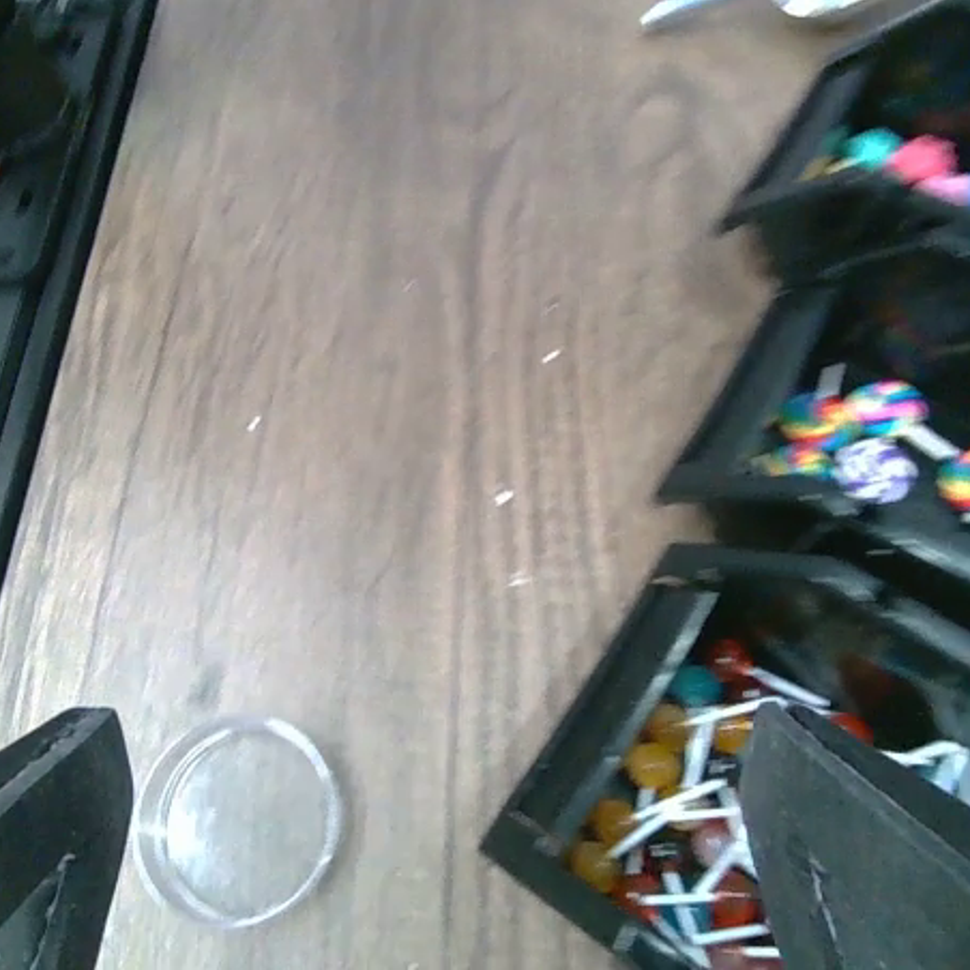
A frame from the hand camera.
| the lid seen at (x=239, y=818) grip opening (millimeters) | 71 |
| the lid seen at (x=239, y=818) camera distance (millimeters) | 285 |
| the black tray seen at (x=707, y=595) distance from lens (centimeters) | 26.5 |
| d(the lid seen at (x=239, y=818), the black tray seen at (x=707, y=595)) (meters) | 0.174 |
